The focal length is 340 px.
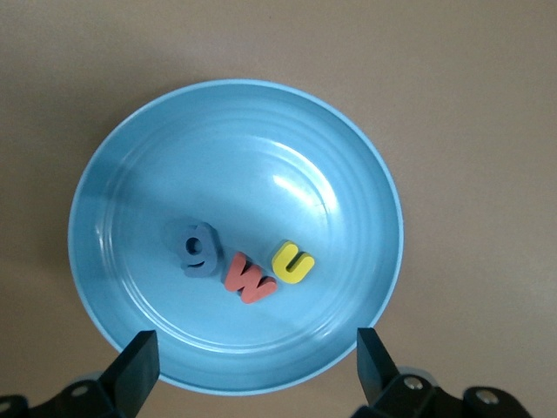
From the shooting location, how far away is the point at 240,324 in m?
0.229

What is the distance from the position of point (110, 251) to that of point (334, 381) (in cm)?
18.5

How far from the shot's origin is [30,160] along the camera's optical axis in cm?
19.8

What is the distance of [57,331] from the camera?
0.222 meters

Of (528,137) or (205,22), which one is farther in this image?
(528,137)

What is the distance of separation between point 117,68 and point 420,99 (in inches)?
7.35

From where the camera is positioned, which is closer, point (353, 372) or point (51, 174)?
point (51, 174)

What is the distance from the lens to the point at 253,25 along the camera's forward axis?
0.197 m

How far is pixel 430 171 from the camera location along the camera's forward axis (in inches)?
8.97

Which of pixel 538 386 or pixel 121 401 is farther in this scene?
pixel 538 386

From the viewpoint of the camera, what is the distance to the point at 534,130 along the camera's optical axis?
229mm

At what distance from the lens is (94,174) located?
183 mm

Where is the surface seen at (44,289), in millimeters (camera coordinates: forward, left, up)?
(215, 152, -51)

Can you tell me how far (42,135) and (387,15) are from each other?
0.219m

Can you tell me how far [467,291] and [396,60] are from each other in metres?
0.173

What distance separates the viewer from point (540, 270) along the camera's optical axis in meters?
0.253

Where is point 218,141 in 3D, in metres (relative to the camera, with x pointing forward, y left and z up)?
(0.203, 0.038, 0.041)
